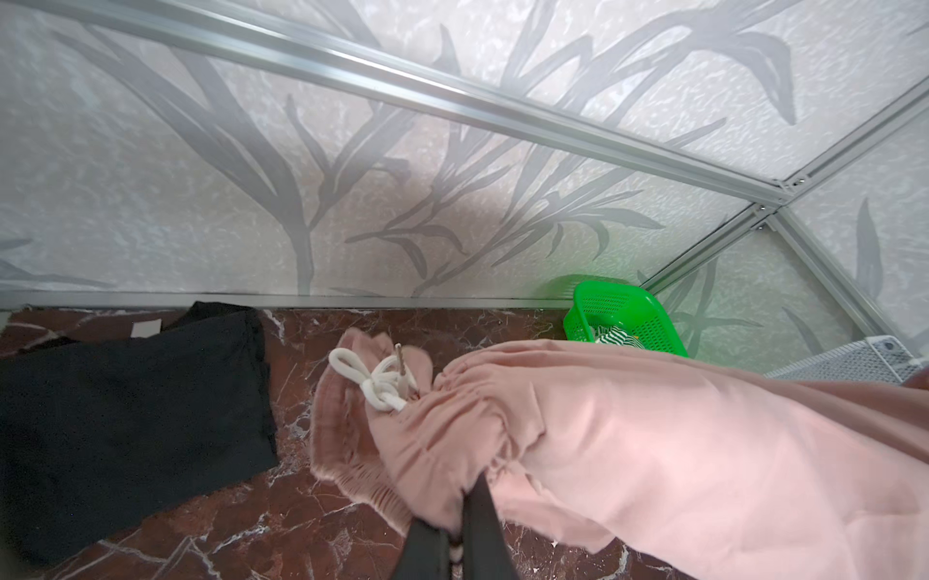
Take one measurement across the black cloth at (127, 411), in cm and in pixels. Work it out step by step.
Actual size ≈ 19.5 cm
Edge pixels: (107, 341), (157, 511)
Size in the image = √((157 - 107)² + (511 - 341)²) = 177 px
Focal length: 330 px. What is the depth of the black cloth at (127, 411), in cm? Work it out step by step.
Depth = focal length × actual size / size in the image = 330 × 19.5 / 177 = 36.4 cm
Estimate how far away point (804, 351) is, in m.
0.586
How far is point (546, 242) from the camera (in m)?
0.620
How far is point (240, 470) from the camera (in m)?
0.399
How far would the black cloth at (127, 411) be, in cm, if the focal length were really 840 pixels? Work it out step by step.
Depth = focal length × actual size / size in the image = 840 × 19.5 / 177 = 92.5 cm
